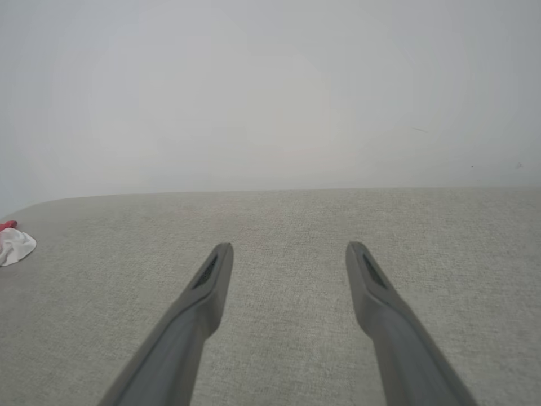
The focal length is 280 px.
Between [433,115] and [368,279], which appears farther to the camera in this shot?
[433,115]

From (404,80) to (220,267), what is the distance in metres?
0.414

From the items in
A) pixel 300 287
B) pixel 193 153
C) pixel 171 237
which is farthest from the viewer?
pixel 193 153

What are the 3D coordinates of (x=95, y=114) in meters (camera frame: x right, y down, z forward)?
(-0.342, -0.174, 0.552)

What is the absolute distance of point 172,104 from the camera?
50.3cm

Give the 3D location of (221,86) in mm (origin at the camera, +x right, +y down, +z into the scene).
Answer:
(-82, -193, 465)

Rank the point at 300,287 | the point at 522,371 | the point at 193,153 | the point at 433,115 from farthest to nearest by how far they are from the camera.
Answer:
the point at 193,153, the point at 433,115, the point at 300,287, the point at 522,371

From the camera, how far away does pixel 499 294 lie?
0.537ft

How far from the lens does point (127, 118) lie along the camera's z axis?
539 mm

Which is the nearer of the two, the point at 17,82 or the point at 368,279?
the point at 368,279

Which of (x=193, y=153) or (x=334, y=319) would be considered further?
(x=193, y=153)

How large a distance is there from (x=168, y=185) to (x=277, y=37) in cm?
35.9

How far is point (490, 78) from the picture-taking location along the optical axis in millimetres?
360

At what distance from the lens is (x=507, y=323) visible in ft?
0.485

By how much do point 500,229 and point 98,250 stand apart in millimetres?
393

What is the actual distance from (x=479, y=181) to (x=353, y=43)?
29.1cm

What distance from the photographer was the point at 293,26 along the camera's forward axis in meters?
0.395

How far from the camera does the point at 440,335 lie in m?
0.150

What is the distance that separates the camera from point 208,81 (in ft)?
1.532

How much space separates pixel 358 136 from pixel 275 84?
156 millimetres

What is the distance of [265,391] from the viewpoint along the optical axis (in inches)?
5.82

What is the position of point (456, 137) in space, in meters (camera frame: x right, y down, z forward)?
(0.283, -0.100, 0.408)

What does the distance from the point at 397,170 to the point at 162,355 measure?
46.5 cm
